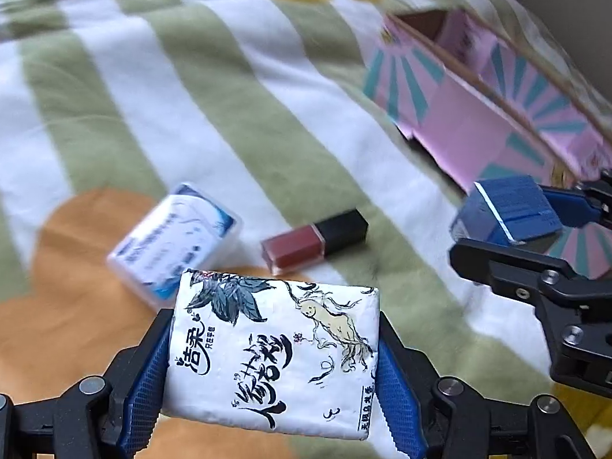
In this image, is the dark red lipstick narrower than 0.5 inches?
No
Between the open pink-and-teal cardboard box near (463, 116) and the white tissue pack near (272, 358), how far is it? Roughly is fine.
11 inches
Could you work out the distance between the white-and-blue pack near (174, 240) and the dark red lipstick near (313, 240)? Roughly is fine.
4 inches
i need the depth for the white-and-blue pack near (174, 240)
Roughly is fine.
9 inches
Can you see whether the white tissue pack near (272, 358) or the dark red lipstick is farther from the camera?
The dark red lipstick
